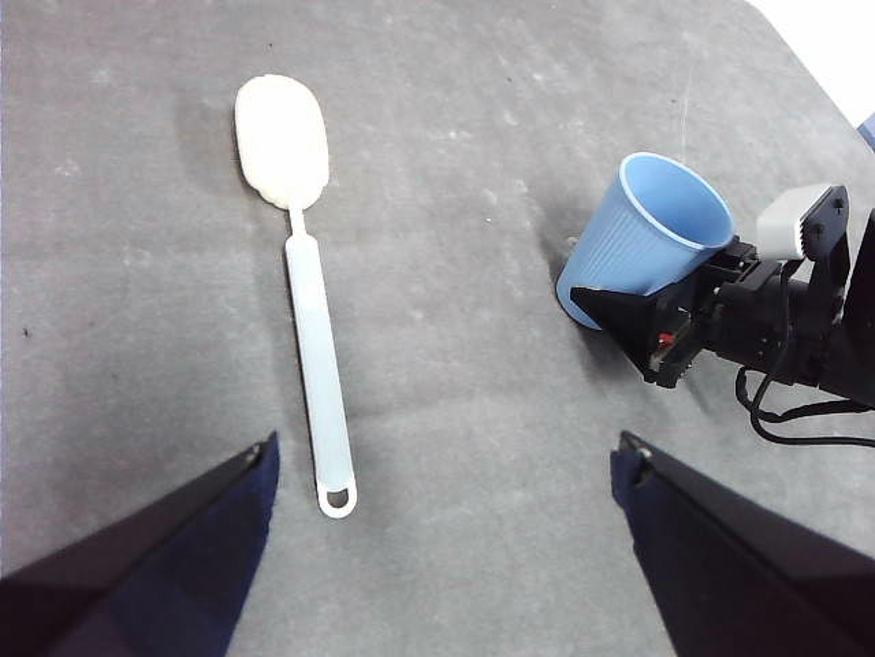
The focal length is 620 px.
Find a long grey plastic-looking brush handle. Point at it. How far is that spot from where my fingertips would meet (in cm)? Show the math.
Where the fingertips would meet: at (447, 455), depth ≈ 13.3 cm
Long grey plastic-looking brush handle: at (332, 457), depth ≈ 31.5 cm
Forward = object depth - fingertip depth = 31.5 - 13.3 = 18.2 cm
Right of the fingertips ≈ -5.8 cm
Down from the fingertips ≈ 3.8 cm
Distance = √(forward² + right² + down²) = √(18.2² + (-5.8)² + 3.8²) = 19.5 cm
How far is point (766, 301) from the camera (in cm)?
34.0
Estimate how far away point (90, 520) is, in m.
0.270
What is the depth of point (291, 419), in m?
0.331
